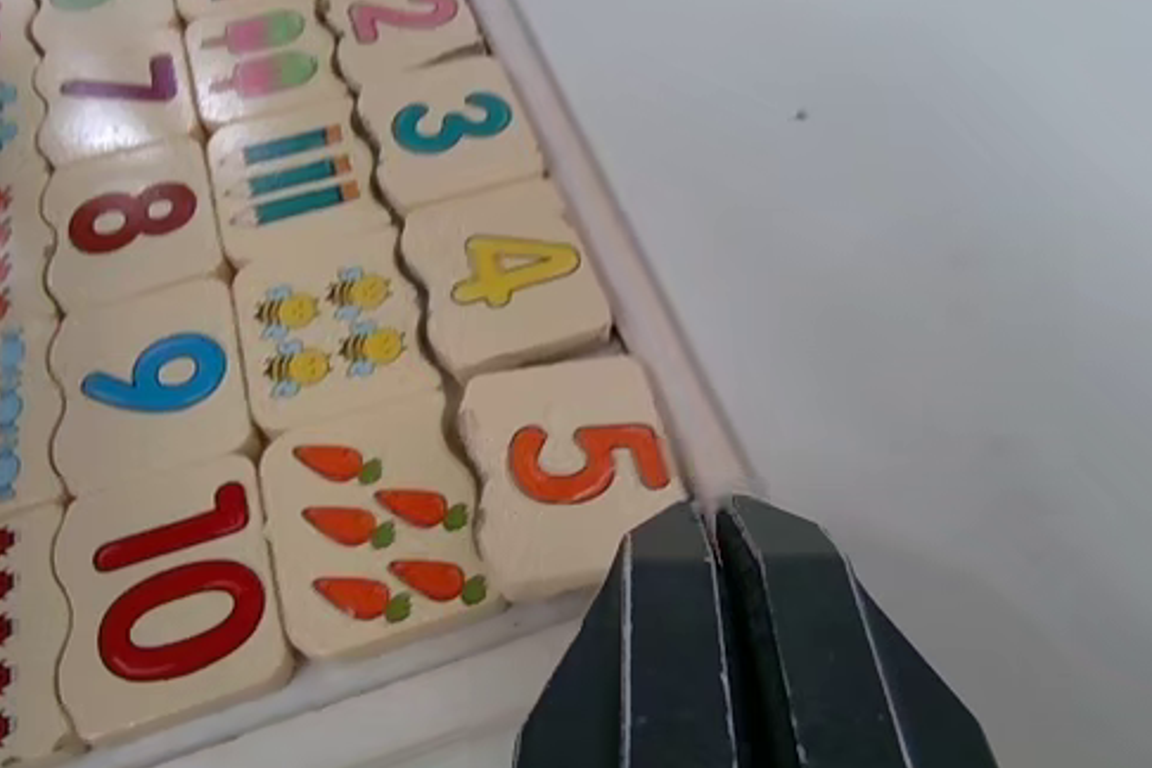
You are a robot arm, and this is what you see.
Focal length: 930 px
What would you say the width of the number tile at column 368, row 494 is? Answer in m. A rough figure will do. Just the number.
0.03
